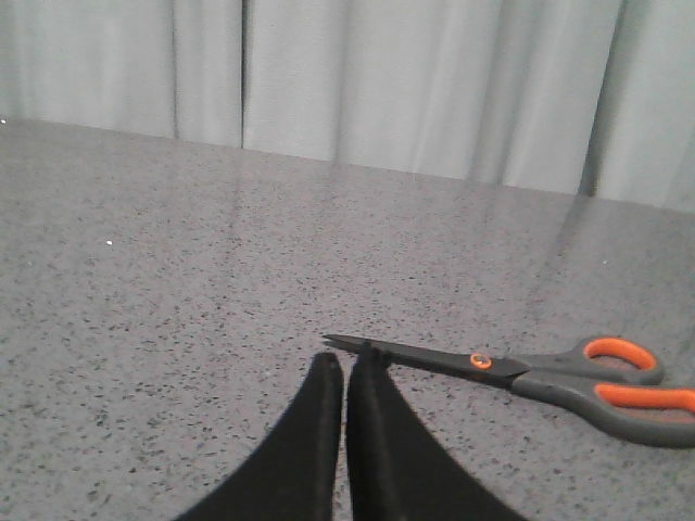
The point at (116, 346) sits 25 centimetres from the camera.
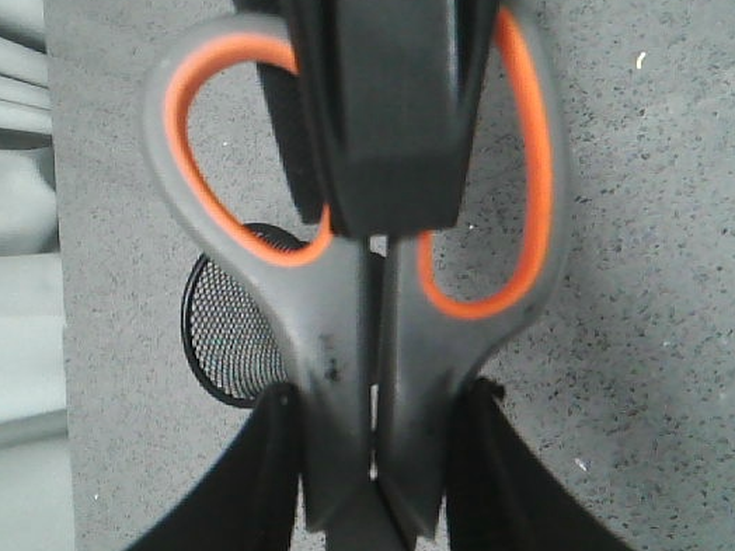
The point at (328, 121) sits 9 centimetres from the camera.
